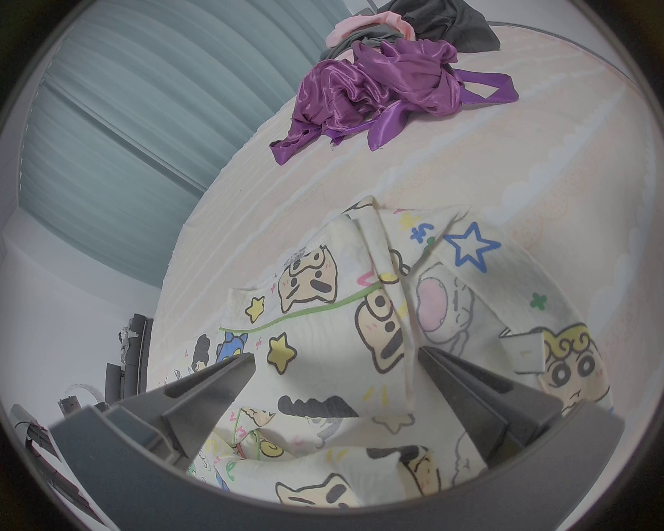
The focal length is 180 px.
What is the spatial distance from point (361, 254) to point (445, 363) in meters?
0.062

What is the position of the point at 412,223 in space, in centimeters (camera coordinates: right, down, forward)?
(4.2, -2.2, 8.8)

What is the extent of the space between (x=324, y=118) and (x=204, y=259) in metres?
0.360

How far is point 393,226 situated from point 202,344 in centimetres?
23.2

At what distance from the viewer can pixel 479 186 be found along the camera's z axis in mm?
86

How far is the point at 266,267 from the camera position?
176 millimetres

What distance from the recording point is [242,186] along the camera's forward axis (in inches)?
15.48

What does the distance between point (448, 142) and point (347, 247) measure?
12.6cm

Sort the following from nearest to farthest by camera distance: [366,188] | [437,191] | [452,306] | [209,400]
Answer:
[209,400] < [452,306] < [437,191] < [366,188]

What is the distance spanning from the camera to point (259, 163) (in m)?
0.390

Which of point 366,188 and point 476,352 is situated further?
point 366,188

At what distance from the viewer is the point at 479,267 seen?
0.224ft

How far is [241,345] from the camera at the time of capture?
0.408 ft

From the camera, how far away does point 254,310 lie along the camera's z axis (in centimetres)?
13.3

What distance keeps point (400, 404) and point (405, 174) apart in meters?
0.146

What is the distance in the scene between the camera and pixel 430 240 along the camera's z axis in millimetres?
81

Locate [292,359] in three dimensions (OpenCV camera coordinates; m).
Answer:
(-0.022, 0.053, 0.093)

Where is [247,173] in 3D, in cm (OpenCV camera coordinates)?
(-22.5, -24.7, 42.2)

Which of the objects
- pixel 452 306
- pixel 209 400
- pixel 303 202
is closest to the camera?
pixel 209 400

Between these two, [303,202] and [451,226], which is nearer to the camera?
[451,226]

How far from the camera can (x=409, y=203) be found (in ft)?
0.367

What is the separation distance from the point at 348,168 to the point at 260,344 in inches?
6.84

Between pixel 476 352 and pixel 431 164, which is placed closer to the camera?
pixel 476 352
